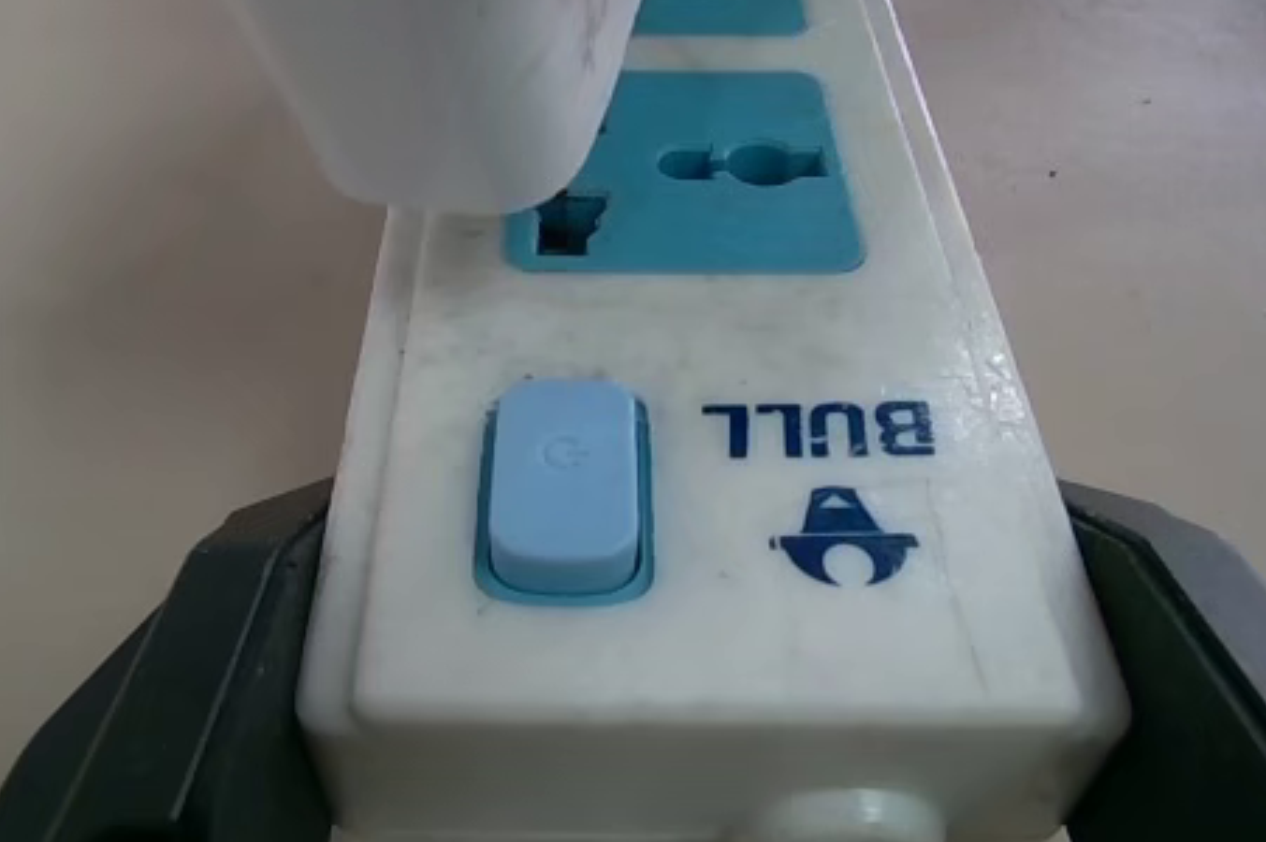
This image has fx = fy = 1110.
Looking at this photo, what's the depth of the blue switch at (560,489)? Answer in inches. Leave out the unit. 3.3
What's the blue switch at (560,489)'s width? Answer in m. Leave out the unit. 0.013
